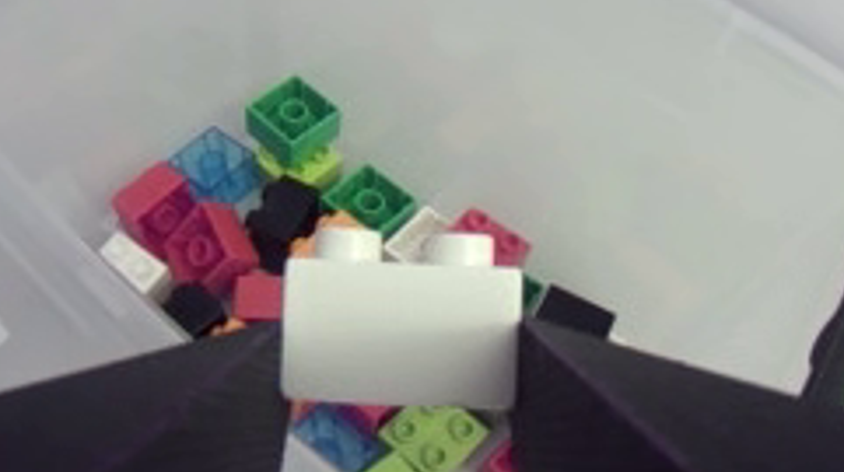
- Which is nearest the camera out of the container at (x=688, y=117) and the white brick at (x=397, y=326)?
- The white brick.
